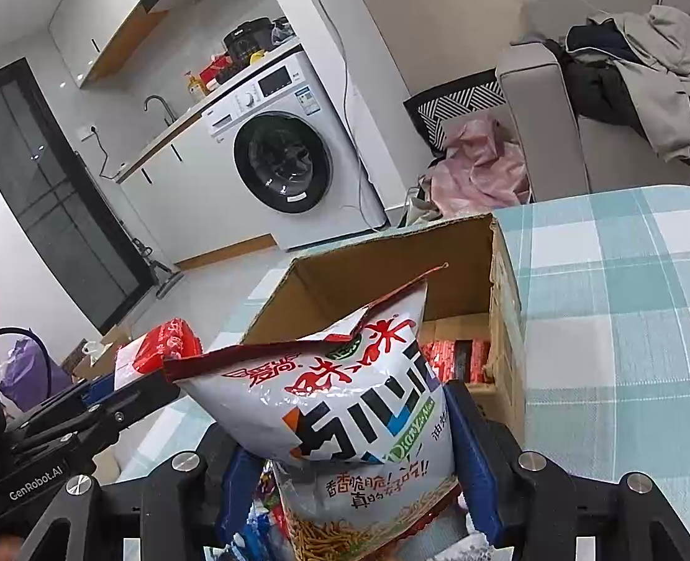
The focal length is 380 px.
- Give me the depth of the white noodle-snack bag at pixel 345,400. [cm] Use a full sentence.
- The white noodle-snack bag at pixel 345,400 appears at a camera distance of 8.0 cm.
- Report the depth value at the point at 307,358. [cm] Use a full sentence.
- The distance from the camera to the point at 307,358 is 8.8 cm.
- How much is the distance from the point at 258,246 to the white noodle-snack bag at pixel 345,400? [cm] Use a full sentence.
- The vector from the point at 258,246 to the white noodle-snack bag at pixel 345,400 has a length of 230.7 cm.
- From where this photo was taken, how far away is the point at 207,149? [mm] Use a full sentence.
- The point at 207,149 is at a depth of 1877 mm.
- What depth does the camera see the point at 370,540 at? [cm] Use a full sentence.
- The range from the camera to the point at 370,540 is 8.4 cm.
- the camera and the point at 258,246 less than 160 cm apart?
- No
